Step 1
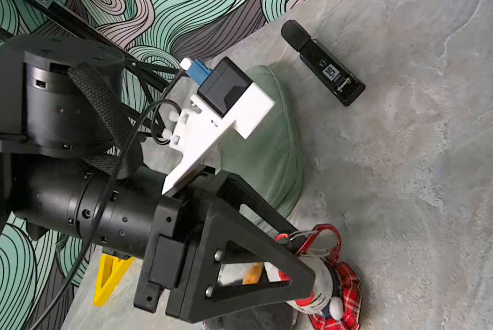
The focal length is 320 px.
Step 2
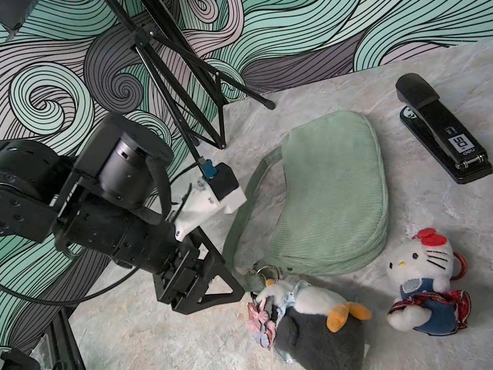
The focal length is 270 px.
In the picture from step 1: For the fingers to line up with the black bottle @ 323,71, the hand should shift 81 mm right.
